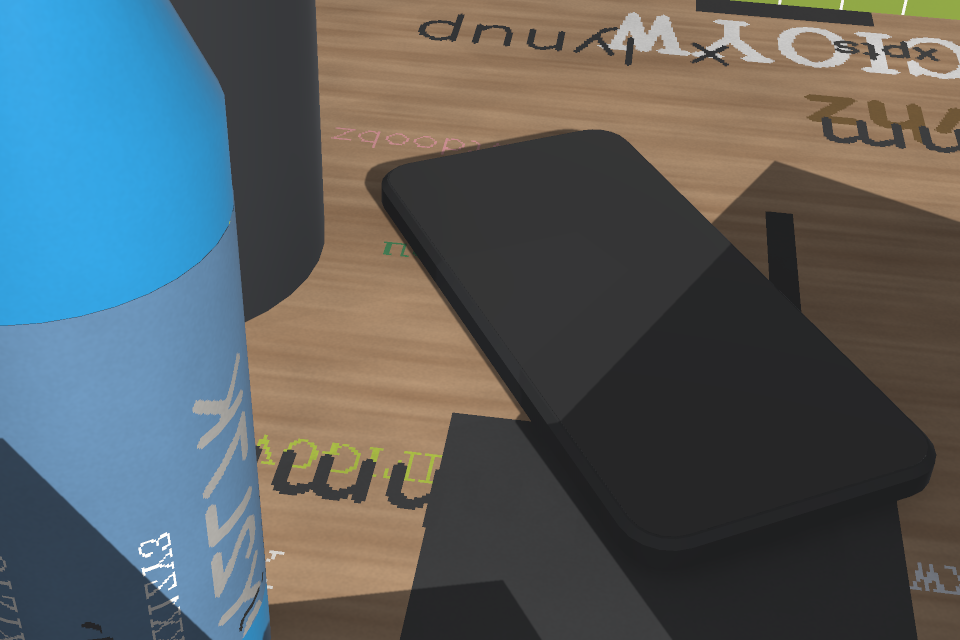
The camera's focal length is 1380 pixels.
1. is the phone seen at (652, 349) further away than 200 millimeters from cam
Yes.
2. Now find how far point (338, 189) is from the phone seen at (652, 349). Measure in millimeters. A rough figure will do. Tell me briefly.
Between the phone seen at (652, 349) and point (338, 189), the distance is 107 millimeters.
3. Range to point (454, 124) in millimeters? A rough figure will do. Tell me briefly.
The distance between the lens and point (454, 124) is 397 millimeters.
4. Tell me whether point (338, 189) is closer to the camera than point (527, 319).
No.
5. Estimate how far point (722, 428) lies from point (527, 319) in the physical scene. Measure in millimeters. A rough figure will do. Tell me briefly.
The 3D distance between point (527, 319) and point (722, 428) comes to 52 millimeters.
